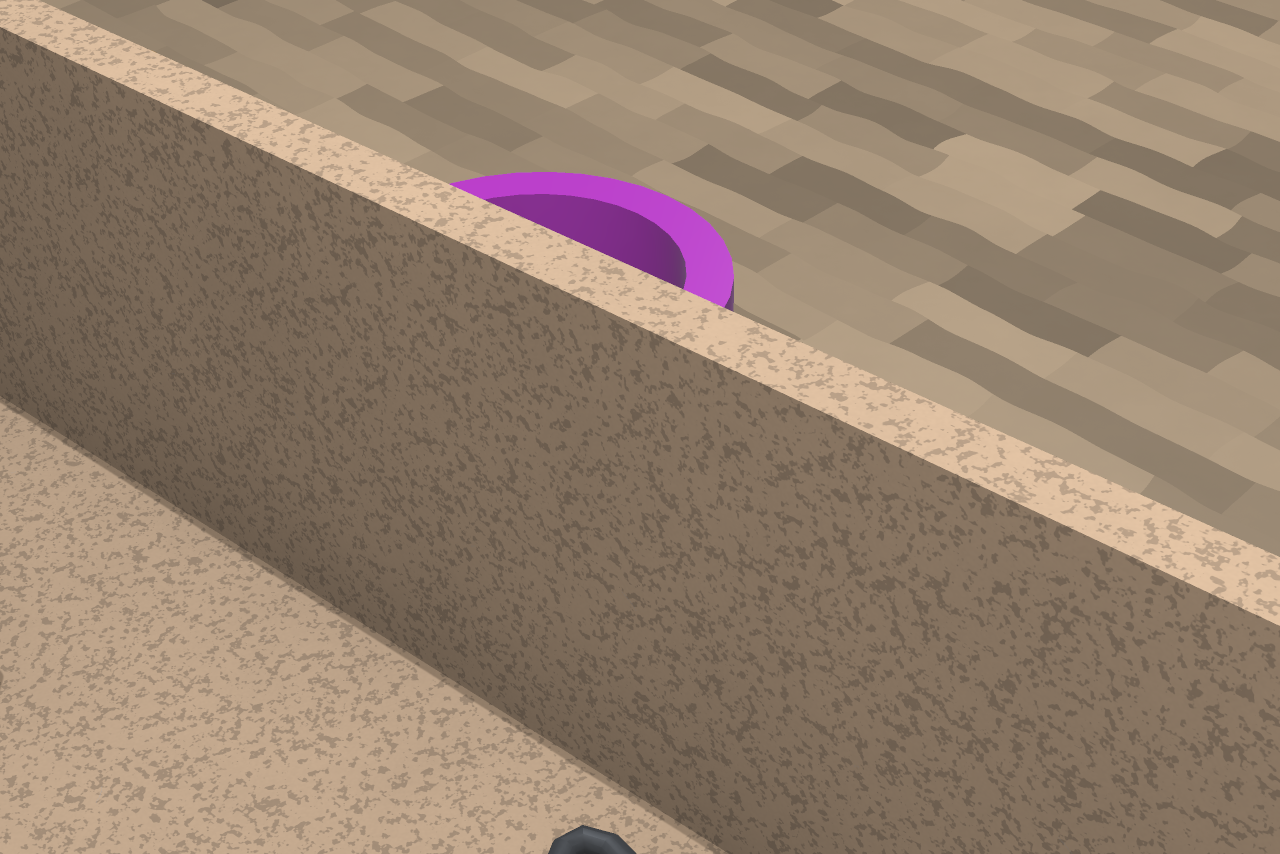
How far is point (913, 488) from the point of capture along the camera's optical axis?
32.5 cm

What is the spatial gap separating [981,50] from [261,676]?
1686 millimetres

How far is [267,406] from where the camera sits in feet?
1.471

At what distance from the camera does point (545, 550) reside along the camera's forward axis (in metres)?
0.402

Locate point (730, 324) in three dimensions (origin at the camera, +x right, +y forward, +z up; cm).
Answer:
(1.5, 35.1, 1.7)

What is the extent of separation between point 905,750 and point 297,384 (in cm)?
15.6

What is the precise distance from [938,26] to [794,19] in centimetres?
14.5

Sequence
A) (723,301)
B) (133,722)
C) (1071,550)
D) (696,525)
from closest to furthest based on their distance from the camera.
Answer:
(1071,550), (696,525), (133,722), (723,301)

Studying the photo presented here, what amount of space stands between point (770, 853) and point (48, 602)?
18.2cm

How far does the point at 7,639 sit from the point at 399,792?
4.10 inches

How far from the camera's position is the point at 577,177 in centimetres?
53.7

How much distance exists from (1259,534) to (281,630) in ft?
3.582

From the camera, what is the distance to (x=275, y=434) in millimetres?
452

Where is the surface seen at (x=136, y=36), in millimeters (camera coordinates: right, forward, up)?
(-508, 2084, 394)

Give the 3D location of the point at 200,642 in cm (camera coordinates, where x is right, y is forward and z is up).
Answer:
(-9.8, 46.2, -4.8)

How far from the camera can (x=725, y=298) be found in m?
0.489

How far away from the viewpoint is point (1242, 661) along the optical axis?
0.296m

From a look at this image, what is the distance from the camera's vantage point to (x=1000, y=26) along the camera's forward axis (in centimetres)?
207.1

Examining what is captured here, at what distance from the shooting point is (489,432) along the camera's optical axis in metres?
0.396

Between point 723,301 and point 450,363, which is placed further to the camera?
point 723,301

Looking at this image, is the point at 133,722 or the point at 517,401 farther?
the point at 133,722

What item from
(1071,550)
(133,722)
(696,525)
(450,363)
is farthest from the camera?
(133,722)

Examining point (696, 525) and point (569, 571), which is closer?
point (696, 525)
